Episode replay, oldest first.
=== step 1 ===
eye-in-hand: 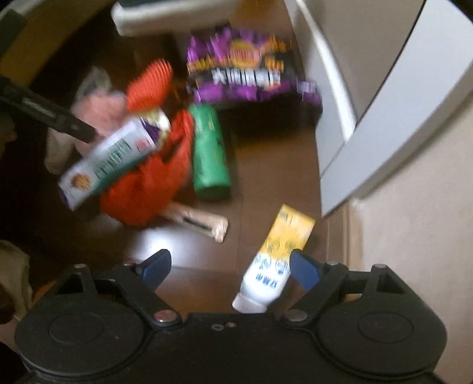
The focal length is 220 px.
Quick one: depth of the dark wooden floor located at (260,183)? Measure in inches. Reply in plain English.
Close to 12.6 inches.
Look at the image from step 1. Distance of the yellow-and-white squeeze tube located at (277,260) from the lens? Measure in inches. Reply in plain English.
9.4 inches, roughly.
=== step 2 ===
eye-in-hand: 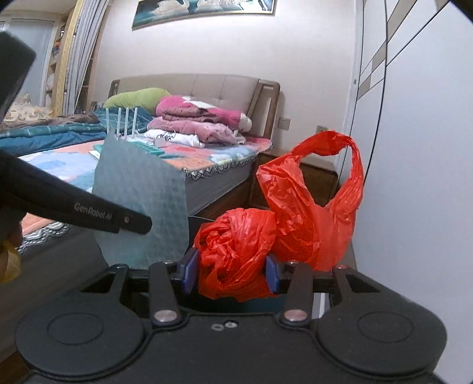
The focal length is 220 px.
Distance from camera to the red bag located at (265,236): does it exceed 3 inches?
yes
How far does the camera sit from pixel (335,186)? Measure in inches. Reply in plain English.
I'd say 44.6 inches.
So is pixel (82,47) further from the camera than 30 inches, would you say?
yes
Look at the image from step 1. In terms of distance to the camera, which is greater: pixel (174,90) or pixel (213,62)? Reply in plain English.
Pixel (174,90) sits farther back.
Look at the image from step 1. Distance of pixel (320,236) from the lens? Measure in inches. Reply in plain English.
Around 11.4 inches.
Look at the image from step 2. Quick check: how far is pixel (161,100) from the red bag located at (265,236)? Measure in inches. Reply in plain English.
Just about 62.4 inches.
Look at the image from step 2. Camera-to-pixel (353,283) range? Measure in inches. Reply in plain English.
Pixel (353,283) sits about 3.0 inches away.
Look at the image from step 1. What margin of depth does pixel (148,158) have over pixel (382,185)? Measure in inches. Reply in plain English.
4.8 inches, approximately.
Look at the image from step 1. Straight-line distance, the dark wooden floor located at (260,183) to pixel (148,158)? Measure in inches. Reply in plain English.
It's about 6.5 inches.
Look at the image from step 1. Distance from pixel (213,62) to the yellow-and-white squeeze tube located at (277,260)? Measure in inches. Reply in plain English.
About 13.0 inches.
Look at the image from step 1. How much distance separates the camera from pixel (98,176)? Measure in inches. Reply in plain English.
About 10.6 inches from the camera.
